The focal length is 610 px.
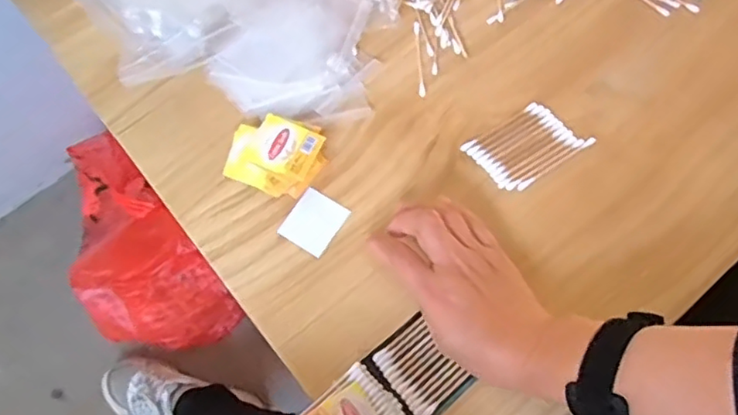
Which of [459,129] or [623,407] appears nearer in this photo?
[623,407]

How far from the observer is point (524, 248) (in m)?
0.43

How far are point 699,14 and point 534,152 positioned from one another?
197 millimetres

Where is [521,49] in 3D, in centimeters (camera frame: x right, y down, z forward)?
(12.6, -13.1, 49.7)

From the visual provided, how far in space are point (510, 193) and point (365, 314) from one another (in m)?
0.14

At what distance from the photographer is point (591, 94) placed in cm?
47.6

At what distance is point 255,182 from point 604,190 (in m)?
0.26

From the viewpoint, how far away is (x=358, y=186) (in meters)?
0.47

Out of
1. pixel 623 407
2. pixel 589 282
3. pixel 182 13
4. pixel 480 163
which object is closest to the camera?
pixel 623 407

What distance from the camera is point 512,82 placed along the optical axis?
48.7 centimetres

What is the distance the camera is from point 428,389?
1.329 feet

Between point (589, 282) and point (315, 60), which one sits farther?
point (315, 60)

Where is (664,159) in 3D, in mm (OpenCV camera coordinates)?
(226, -37, 457)

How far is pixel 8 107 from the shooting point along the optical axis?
1154 millimetres

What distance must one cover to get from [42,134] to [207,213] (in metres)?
0.89

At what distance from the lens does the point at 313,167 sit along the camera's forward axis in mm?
454

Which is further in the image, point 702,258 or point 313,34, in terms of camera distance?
point 313,34

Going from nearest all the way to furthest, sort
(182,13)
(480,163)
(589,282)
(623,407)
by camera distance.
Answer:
1. (623,407)
2. (589,282)
3. (480,163)
4. (182,13)

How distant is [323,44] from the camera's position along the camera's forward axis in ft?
1.61

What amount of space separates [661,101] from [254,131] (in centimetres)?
32.1

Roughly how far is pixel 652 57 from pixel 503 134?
145mm

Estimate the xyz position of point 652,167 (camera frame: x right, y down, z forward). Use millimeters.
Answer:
(215, -30, 454)

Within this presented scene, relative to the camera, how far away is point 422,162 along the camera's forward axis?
0.47 meters
